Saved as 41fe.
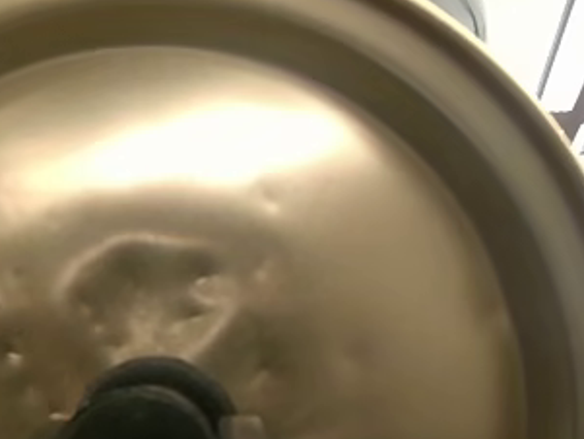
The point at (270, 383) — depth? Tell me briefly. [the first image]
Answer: Looks like 14.5 cm.
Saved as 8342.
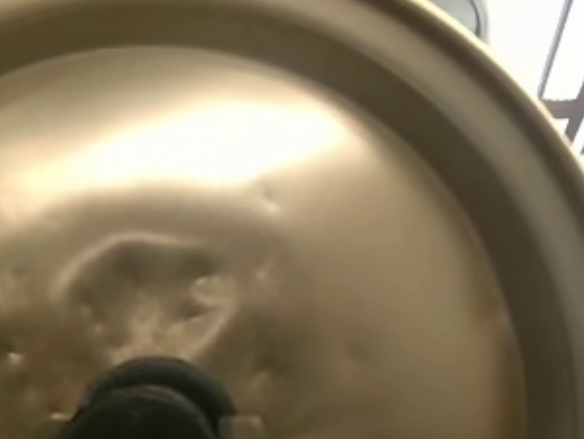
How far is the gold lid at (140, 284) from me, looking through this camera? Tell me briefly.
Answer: Depth: 14.4 cm.
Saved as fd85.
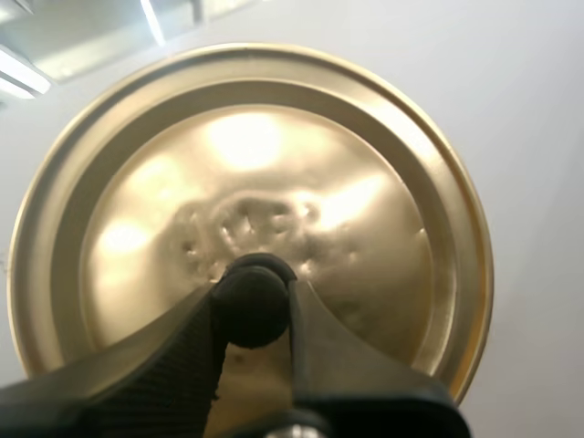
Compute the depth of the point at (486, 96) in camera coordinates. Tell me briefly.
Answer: Approximately 43.3 cm.
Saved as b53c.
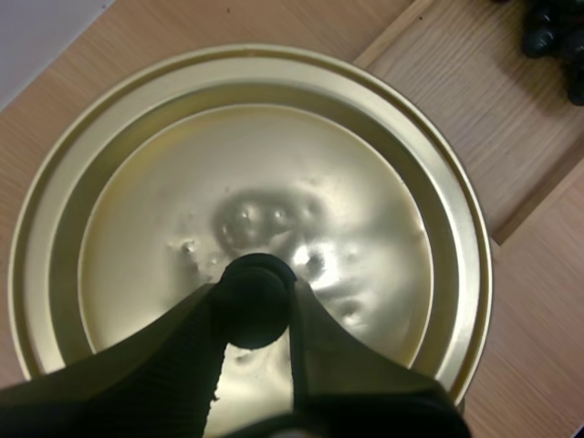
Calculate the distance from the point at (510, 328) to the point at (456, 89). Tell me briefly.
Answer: 17.7 cm or so.
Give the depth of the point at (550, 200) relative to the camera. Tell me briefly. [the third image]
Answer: Its depth is about 46.8 cm.
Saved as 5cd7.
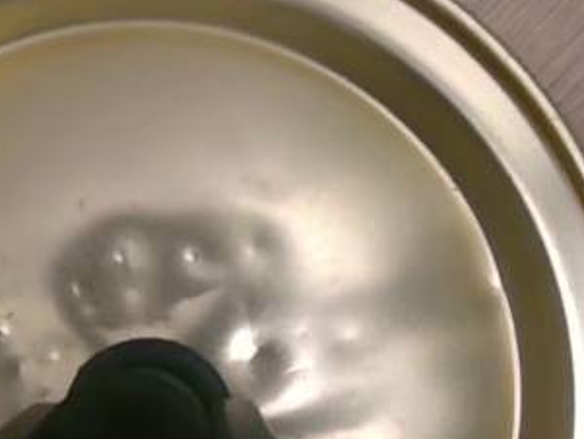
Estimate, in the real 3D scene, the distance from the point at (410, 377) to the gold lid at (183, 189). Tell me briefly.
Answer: Somewhere around 5.8 cm.
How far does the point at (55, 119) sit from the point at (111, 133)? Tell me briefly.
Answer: About 1.1 cm, straight-line.
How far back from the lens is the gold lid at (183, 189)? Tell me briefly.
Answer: Approximately 14.5 cm.
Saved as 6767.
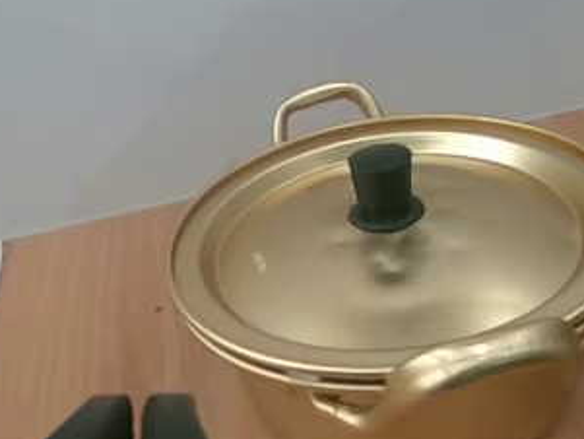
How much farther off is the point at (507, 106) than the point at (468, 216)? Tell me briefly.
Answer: 22.4 cm farther.
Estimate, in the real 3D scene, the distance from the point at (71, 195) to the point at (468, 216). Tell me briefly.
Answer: Estimated: 29.2 cm.
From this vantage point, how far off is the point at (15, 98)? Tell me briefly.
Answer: It's about 44.7 cm away.
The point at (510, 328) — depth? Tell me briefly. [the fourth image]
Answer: Maybe 25.7 cm.
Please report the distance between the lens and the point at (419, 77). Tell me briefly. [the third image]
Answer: The camera is 41.5 cm from the point at (419, 77).
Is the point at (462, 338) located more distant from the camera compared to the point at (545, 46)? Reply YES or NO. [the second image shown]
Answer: NO.
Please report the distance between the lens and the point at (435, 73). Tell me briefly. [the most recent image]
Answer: 48.3 cm from the camera.
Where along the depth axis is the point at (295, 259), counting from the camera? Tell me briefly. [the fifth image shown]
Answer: 14.8 cm.
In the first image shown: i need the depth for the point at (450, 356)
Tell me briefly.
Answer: Approximately 14.9 cm.
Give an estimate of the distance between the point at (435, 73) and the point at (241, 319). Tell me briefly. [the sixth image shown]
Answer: Around 27.8 cm.
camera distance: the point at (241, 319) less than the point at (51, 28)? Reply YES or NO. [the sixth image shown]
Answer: YES.
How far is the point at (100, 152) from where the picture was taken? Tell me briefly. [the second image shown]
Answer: Its depth is about 14.4 cm.
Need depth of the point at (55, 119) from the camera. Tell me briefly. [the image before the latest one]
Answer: About 14.0 cm from the camera.
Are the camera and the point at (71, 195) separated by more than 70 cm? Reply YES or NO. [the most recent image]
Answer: NO.
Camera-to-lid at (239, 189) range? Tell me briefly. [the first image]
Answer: Depth: 14.8 cm.
